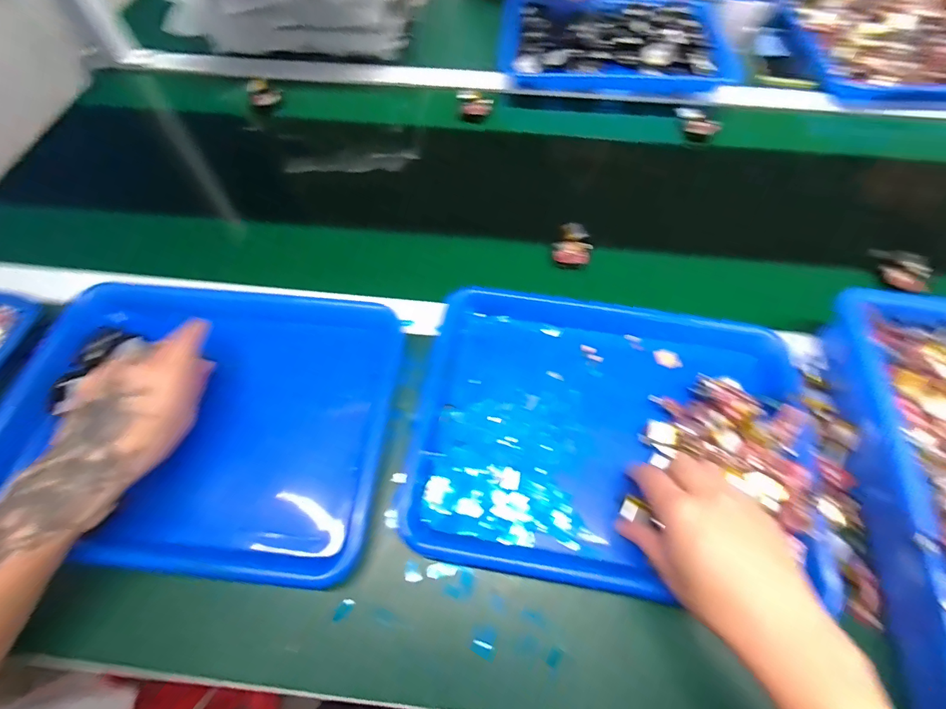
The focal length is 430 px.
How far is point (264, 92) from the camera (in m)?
0.616
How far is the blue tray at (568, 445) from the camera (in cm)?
38.0
